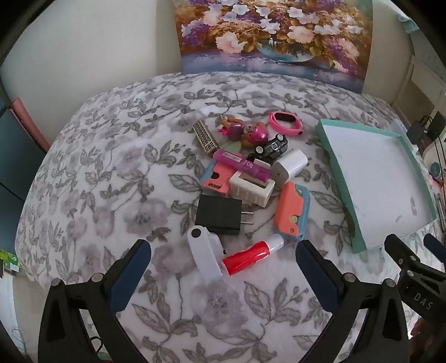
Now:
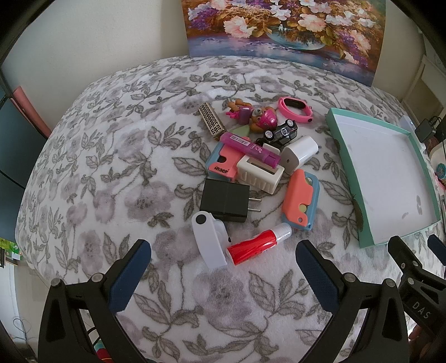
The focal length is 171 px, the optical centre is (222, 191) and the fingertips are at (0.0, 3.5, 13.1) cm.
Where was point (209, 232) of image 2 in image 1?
[205, 245]
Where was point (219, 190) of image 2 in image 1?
[213, 205]
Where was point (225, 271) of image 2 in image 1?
[221, 282]
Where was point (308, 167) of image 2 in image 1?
[299, 179]
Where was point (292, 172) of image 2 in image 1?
[282, 185]
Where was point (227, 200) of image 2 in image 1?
[220, 214]
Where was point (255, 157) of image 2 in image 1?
[246, 173]
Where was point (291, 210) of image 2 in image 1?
[282, 222]
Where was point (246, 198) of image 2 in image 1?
[239, 212]
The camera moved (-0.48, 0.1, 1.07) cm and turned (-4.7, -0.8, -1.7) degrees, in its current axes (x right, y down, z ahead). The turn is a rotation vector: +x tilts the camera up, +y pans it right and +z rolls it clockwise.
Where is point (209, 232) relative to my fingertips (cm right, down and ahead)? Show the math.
Same point in image 1: (205, 245)
Lens distortion: small
Without the rotation = (205, 245) rotated by (4.7, 0.8, 1.7) degrees = (206, 229)
Parallax in x = 206 - 209 = -3 px, too small to triangulate
Depth by eye ~ 14.6 cm
Right of the camera = (x - centre x) * depth / focal length = (209 - 222) * 14.6 / 171 = -1.1 cm
Down from the camera = (y - centre y) * depth / focal length = (232 - 191) * 14.6 / 171 = 3.5 cm
From the fingertips = (right, down, depth) - fingertips = (-1.1, 3.5, 14.6) - (0.0, 3.5, 13.1) = (-1.1, 0.0, 1.5) cm
Between the fingers? maybe
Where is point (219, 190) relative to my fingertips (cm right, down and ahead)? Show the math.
Same point in image 1: (213, 205)
Lens distortion: small
Without the rotation = (213, 205) rotated by (4.7, 0.8, 1.7) degrees = (215, 191)
Parallax in x = 215 - 219 = -4 px, too small to triangulate
Depth by eye ~ 18.6 cm
Right of the camera = (x - centre x) * depth / focal length = (219 - 222) * 18.6 / 171 = -0.3 cm
Down from the camera = (y - centre y) * depth / focal length = (190 - 191) * 18.6 / 171 = -0.1 cm
From the fingertips = (right, down, depth) - fingertips = (-0.3, -0.1, 18.6) - (0.0, 3.5, 13.1) = (-0.3, -3.6, 5.5) cm
Between the fingers? no
